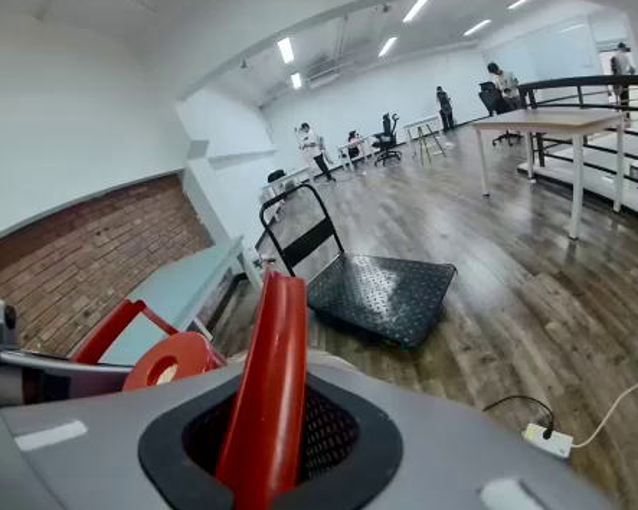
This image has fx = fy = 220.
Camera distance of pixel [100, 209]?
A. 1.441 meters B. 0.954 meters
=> B.
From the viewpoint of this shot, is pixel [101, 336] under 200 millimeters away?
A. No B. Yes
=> B.
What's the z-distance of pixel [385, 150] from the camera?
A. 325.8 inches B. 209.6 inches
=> B.
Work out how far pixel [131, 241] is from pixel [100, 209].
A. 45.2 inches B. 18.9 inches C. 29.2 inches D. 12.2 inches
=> D.
